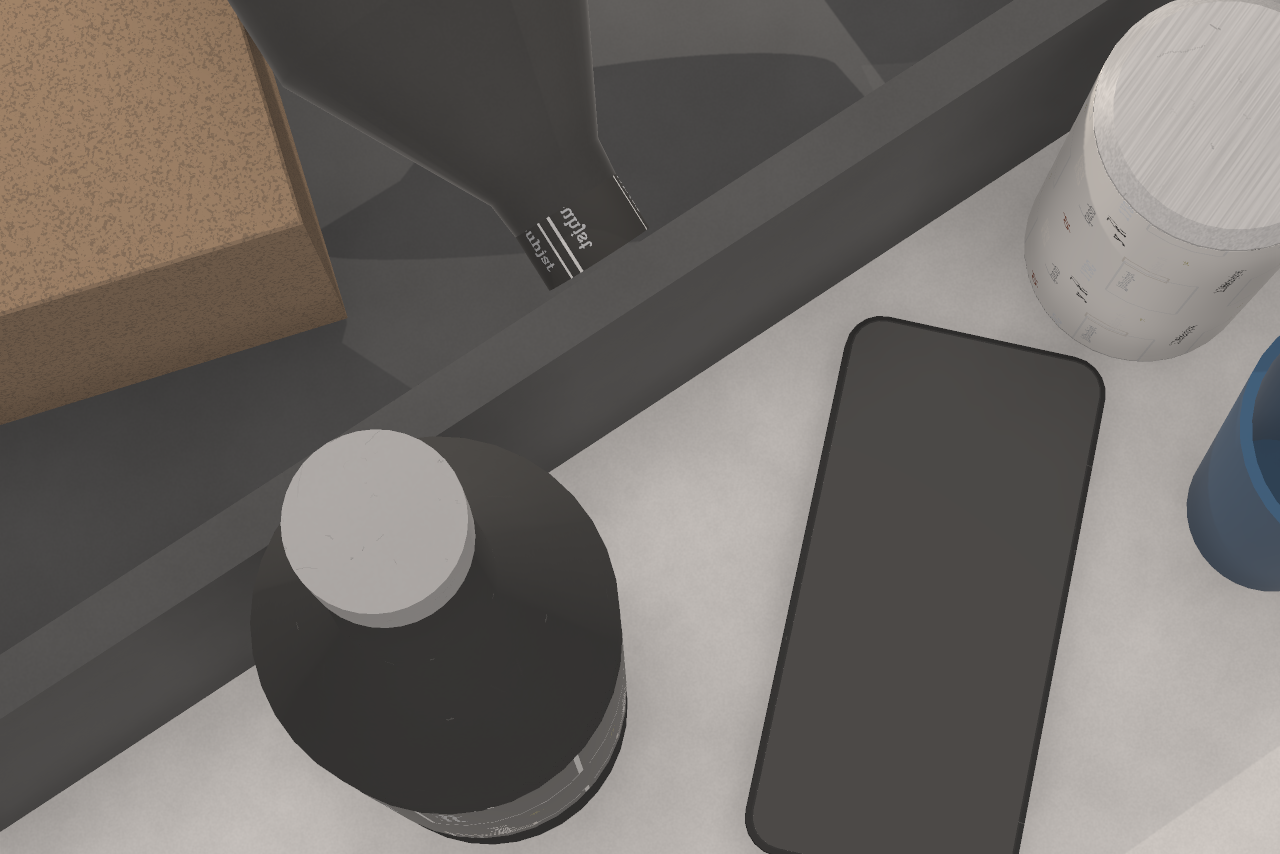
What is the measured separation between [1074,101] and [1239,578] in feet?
0.460

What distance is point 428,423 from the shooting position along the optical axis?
0.584 m

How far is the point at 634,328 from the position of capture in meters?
0.610

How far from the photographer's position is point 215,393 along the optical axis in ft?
2.317

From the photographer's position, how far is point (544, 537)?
1.590 ft

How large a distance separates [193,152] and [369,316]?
0.102 metres

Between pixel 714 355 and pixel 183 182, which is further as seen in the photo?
pixel 714 355

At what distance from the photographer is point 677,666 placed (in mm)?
692

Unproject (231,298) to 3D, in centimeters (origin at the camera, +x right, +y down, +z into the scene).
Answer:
(-10.9, -3.4, 65.8)

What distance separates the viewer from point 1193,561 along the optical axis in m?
0.698

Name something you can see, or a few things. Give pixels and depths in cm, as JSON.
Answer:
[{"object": "can", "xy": [1166, 185], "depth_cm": 59.4}, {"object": "bottle", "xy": [443, 633], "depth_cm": 43.3}]

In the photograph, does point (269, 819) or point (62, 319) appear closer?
point (62, 319)

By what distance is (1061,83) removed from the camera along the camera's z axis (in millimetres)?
659

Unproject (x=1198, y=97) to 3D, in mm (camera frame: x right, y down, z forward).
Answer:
(135, -80, 599)

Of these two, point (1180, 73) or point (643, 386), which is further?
point (643, 386)

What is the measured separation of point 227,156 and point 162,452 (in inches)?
4.53

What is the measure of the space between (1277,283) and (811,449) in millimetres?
144

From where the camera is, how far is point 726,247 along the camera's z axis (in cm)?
59.3
